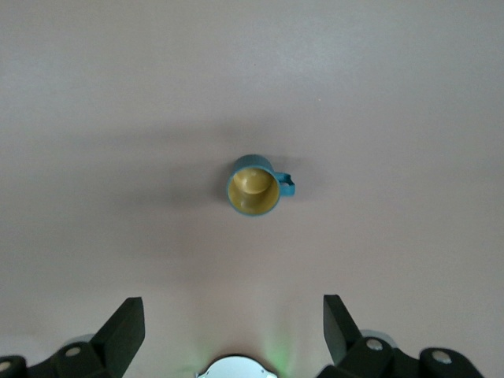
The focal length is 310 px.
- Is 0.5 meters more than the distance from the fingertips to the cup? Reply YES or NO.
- YES.
